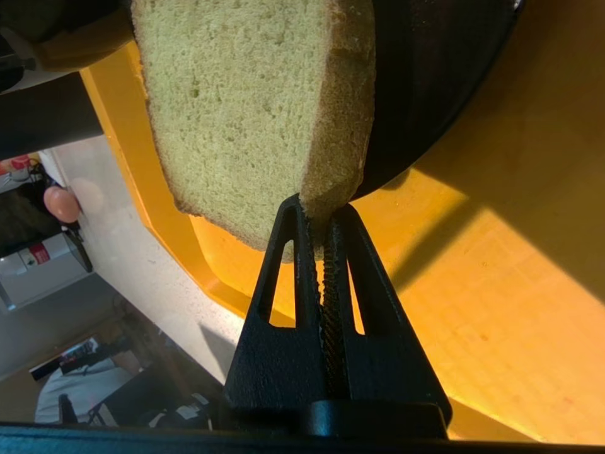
The depth of the bread @ <237, 107> is 139 millimeters.
The camera depth at the spot at pixel <457, 399> is 174 millimeters.
The camera is separated from the spot at pixel <386, 98> by 122 millimeters.
The distance from the camera to the spot at pixel <33, 52> comes out to 202 millimeters.
Comparing the spot at pixel <581, 376> with the spot at pixel <591, 207>, the nearer to the camera is the spot at pixel <591, 207>.
Measured from the camera, the spot at pixel <558, 145> is 105 millimeters away.
